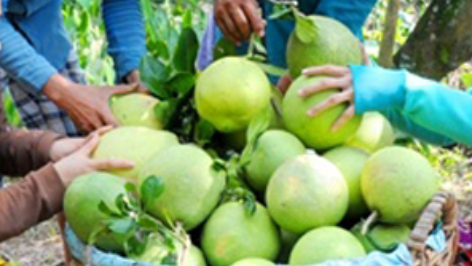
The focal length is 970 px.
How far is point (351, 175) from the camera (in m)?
2.10
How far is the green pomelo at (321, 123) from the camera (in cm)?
212.3
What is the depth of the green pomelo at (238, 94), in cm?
210.5
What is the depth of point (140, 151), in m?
2.14
